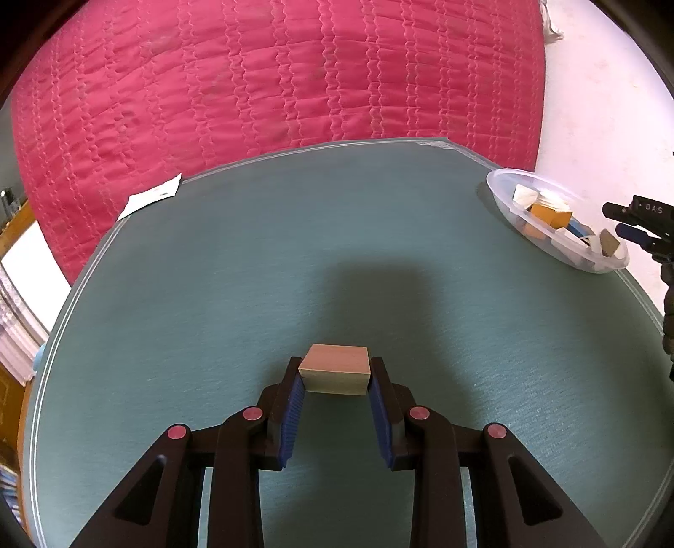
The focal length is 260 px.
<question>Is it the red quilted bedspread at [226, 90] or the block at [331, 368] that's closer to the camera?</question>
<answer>The block</answer>
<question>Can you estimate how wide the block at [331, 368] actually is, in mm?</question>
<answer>30 mm</answer>
